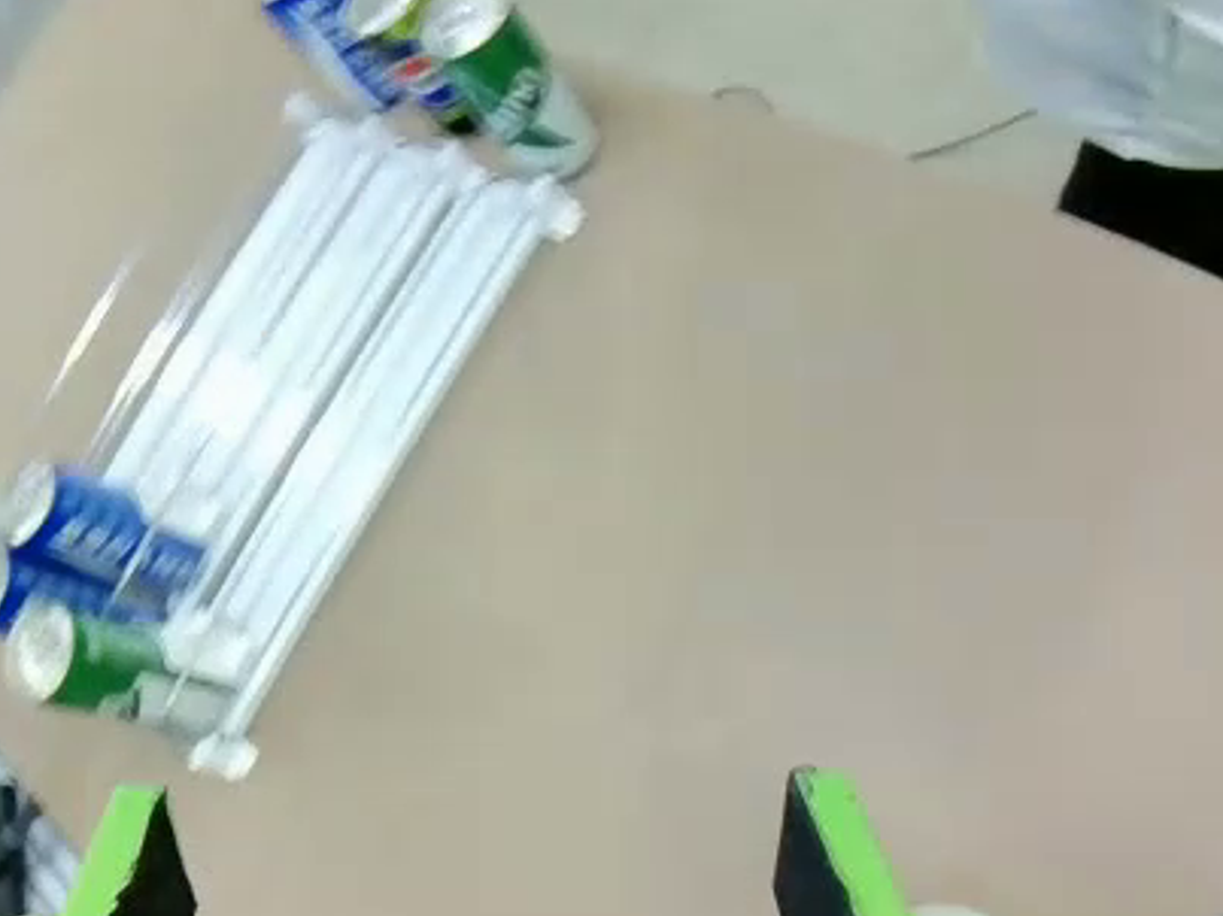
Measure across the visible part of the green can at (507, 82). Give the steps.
Physical span ≈ 4.8 cm
Endpoints: (475, 107), (546, 55)
Apparent span = √((546 - 475)² + (107 - 55)²) = 88 px
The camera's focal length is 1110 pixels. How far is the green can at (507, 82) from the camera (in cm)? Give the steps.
Distance = focal length · physical span / apparent span = 1110 · 4.8 / 88 = 60.5 cm
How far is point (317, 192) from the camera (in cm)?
72.8
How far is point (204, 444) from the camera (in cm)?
70.0
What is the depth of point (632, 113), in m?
0.636
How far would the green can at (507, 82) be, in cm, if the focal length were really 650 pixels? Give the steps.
Distance = focal length · physical span / apparent span = 650 · 4.8 / 88 = 35.5 cm
